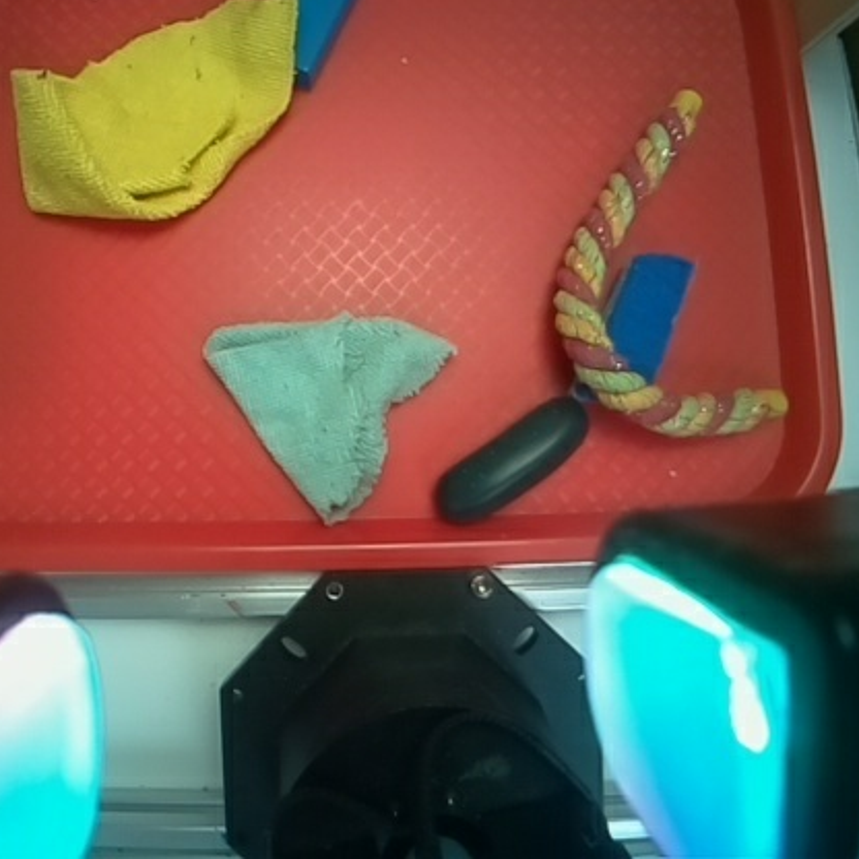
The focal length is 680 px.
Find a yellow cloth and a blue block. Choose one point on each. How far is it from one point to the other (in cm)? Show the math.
Yellow cloth: at (143, 129), depth ≈ 28.8 cm
Blue block: at (325, 11), depth ≈ 29.1 cm
Gap in the image plane ≈ 9.4 cm
Depth gap = 29.1 - 28.8 = 0.3 cm
Distance = sqrt(gap in the image plane^2 + depth gap^2) = sqrt(9.4^2 + 0.3^2) = 9.4 cm
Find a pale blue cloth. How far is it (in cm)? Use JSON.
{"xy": [329, 397], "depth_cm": 27.5}
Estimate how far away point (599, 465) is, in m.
0.283
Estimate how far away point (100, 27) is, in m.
0.298
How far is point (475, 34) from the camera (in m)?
0.301
